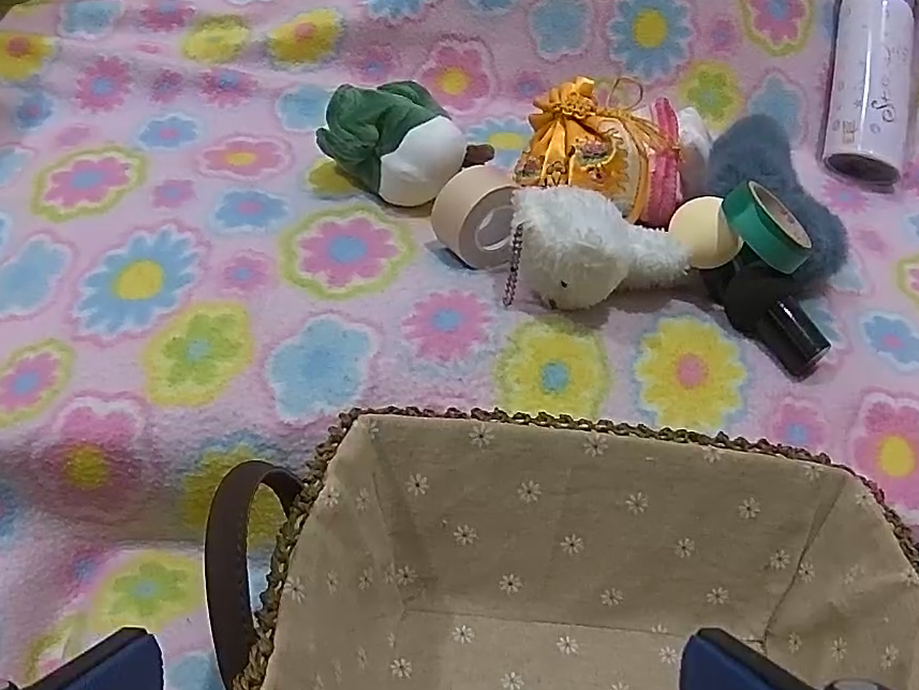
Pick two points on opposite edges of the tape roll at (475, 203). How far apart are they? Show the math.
Real span ≈ 5.0 cm
Edge pixels: (469, 265), (476, 166)
Apparent span = sqrt((476 - 469)^2 + (265 - 166)^2) = 99 px
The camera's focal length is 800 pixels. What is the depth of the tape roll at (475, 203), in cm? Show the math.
Depth = focal length * real span / apparent span = 800 * 5.0 / 99 = 40.4 cm
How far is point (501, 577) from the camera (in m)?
0.352
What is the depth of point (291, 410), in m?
0.337
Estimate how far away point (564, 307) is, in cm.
36.0
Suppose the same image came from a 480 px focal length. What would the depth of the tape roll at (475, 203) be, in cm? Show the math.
Depth = focal length * real span / apparent span = 480 * 5.0 / 99 = 24.2 cm
